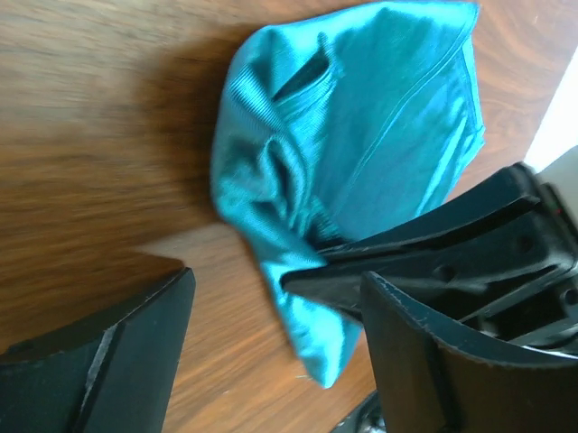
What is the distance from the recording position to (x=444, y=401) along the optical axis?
0.068 meters

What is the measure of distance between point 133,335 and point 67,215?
0.044 m

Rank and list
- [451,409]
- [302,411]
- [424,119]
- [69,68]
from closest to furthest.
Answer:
[451,409], [69,68], [424,119], [302,411]

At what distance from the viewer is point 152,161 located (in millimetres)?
119

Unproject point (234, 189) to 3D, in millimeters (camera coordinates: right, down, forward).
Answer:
(-23, -11, 137)

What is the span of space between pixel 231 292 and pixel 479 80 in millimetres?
267

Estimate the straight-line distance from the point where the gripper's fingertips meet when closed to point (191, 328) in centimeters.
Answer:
5.4

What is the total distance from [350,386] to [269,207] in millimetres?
327

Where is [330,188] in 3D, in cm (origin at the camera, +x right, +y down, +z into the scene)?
(2.0, -1.7, 19.6)

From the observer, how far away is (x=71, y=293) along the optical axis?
11.8cm

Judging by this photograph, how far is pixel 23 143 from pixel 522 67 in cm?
43.4

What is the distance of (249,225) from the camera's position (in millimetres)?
148

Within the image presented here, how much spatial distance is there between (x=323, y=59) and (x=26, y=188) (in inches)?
4.67

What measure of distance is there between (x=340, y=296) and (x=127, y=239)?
109 millimetres

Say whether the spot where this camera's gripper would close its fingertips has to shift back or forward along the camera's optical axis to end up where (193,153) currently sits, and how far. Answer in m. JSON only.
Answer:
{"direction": "back", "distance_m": 0.019}

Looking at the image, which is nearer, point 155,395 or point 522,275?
point 155,395

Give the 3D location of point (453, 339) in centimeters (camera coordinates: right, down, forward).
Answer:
(3.5, 2.7, 7.8)

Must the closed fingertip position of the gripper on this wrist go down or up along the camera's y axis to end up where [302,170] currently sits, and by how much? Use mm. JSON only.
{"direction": "up", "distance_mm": 45}

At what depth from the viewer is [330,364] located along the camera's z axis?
246 mm

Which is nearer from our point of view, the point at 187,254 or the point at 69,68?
the point at 69,68

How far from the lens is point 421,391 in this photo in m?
0.080

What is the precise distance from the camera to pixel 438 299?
16.3 centimetres

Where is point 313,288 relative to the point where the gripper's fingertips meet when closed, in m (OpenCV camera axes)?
(0.018, 0.011, 0.035)

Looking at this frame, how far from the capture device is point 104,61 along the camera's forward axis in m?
0.096

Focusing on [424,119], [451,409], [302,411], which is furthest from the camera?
[302,411]

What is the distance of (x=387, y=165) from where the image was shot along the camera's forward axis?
23.3 cm

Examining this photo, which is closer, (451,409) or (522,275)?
(451,409)
